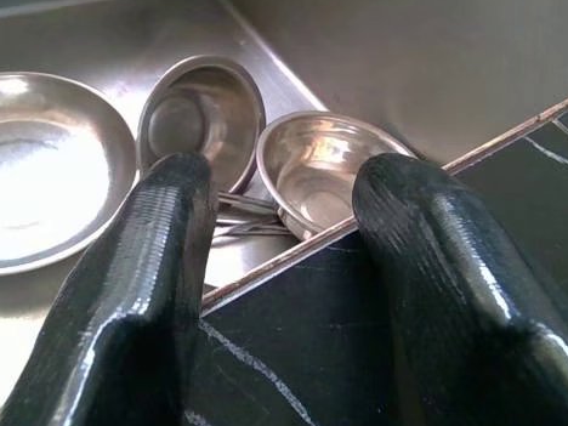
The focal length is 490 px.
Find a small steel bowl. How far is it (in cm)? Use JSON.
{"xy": [205, 106], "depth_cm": 41.8}
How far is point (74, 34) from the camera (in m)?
0.485
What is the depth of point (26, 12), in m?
0.486
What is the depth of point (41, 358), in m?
0.056
